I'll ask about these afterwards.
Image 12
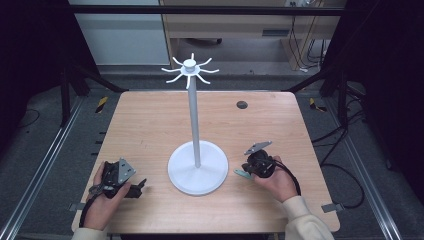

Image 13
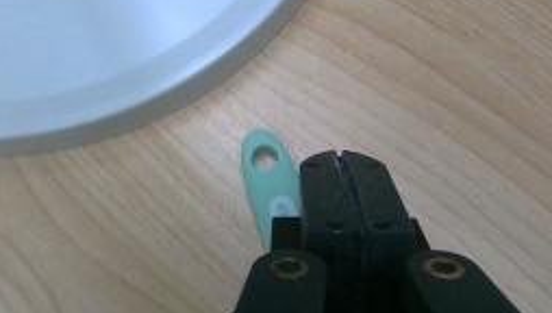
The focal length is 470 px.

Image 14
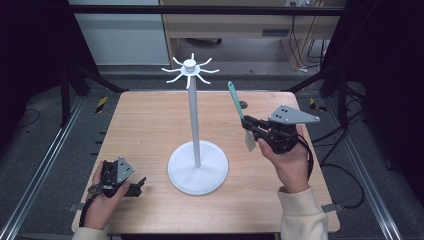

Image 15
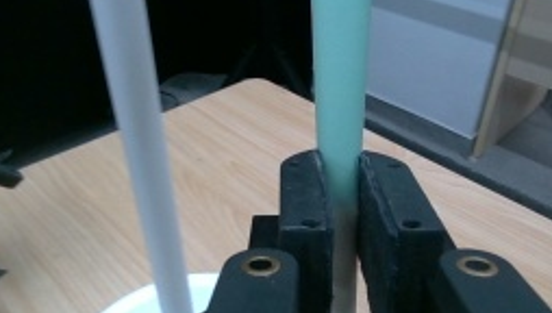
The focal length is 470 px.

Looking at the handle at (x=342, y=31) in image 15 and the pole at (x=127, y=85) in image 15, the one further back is the pole.
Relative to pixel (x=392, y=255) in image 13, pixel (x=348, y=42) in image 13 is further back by 72 millimetres.
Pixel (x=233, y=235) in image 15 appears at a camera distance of 481 millimetres.
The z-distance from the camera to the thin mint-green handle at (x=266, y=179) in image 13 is 132 millimetres.
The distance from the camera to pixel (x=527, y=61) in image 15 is 1364 millimetres.
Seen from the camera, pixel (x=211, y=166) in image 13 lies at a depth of 138 millimetres.
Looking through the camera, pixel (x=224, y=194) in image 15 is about 535 millimetres away.
